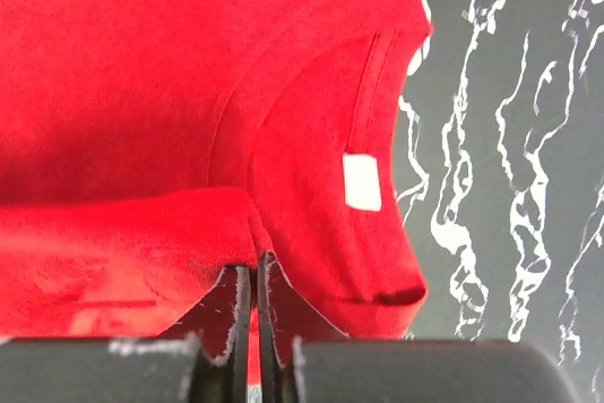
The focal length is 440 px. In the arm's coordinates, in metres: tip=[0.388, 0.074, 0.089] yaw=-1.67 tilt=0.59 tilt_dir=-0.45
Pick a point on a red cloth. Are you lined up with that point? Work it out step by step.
Red cloth: at (108, 69)
Where the gripper would land: (221, 195)
Error right in the image ≈ -0.047 m
Error up in the image ≈ 0.062 m
Image right, in the arm's axes = (cos(yaw), sin(yaw)) = (cos(-1.67), sin(-1.67)) = (-0.099, -0.995)
Image up, in the arm's axes = (-sin(yaw), cos(yaw)) = (0.995, -0.099)
Move = error right · image right + error up · image up = -0.047 · (-0.099, -0.995) + 0.062 · (0.995, -0.099) = (0.066, 0.041) m
New position = tip + move = (0.388, 0.074) + (0.066, 0.041) = (0.454, 0.115) m
Length of the move = √(0.066² + 0.041²) = 0.078 m
Lined up (within 0.02 m)? 0.078 ≥ 0.02, so no
